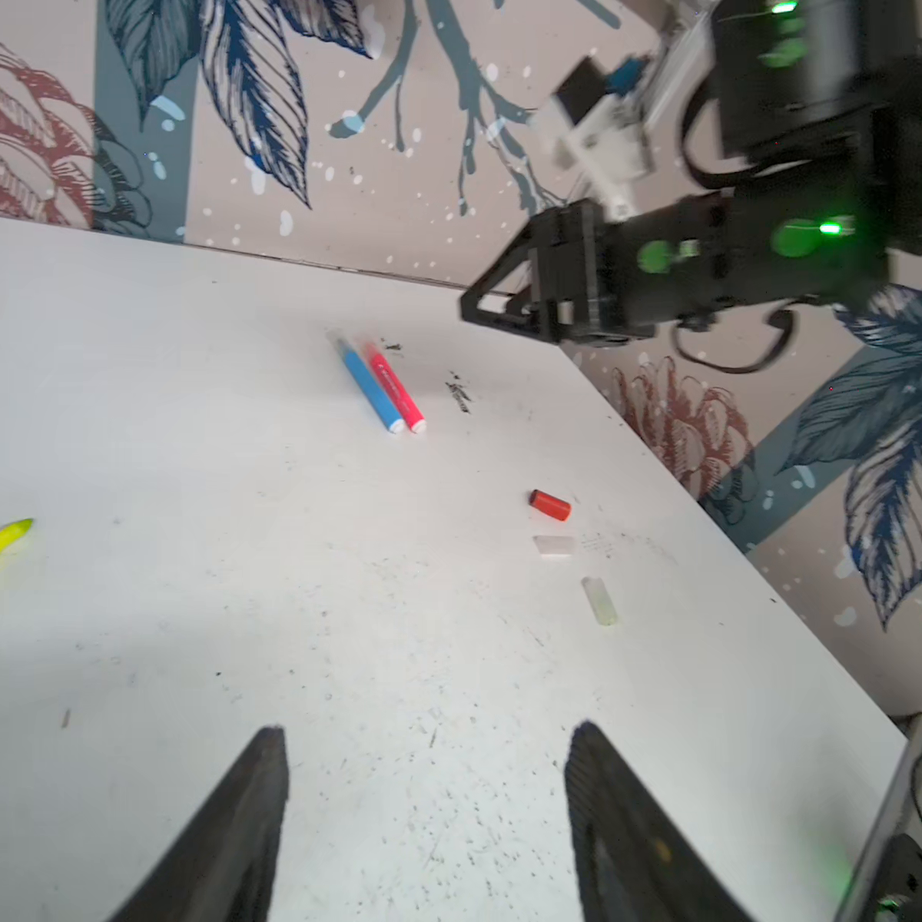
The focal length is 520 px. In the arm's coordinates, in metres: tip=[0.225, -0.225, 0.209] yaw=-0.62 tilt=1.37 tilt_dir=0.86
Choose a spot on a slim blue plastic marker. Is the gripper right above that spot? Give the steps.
Slim blue plastic marker: at (363, 376)
Going straight down, the gripper lands: below the picture
Gap right in the picture ≈ 0.022 m
Gap up in the picture ≈ 0.392 m
Picture right, in the arm's axes = (cos(yaw), sin(yaw)) = (cos(-0.62), sin(-0.62)) = (0.814, -0.581)
Picture up, in the arm's axes = (-sin(yaw), cos(yaw)) = (0.581, 0.814)
Move = gap right · picture right + gap up · picture up = 0.022 · (0.814, -0.581) + 0.392 · (0.581, 0.814) = (0.246, 0.306) m
New position = tip + move = (0.225, -0.225) + (0.246, 0.306) = (0.471, 0.081) m
Distance to move = √(0.246² + 0.306²) = 0.393 m
Lined up (within 0.02 m)? 0.393 ≥ 0.02, so no
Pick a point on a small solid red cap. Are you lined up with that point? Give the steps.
Small solid red cap: at (542, 501)
Going straight down, the gripper lands: below the picture
Gap right in the picture ≈ 0.214 m
Gap up in the picture ≈ 0.315 m
Picture right, in the arm's axes = (cos(yaw), sin(yaw)) = (cos(-0.62), sin(-0.62)) = (0.814, -0.581)
Picture up, in the arm's axes = (-sin(yaw), cos(yaw)) = (0.581, 0.814)
Move = gap right · picture right + gap up · picture up = 0.214 · (0.814, -0.581) + 0.315 · (0.581, 0.814) = (0.357, 0.132) m
New position = tip + move = (0.225, -0.225) + (0.357, 0.132) = (0.582, -0.093) m
Distance to move = √(0.357² + 0.132²) = 0.381 m
Lined up (within 0.02 m)? 0.381 ≥ 0.02, so no
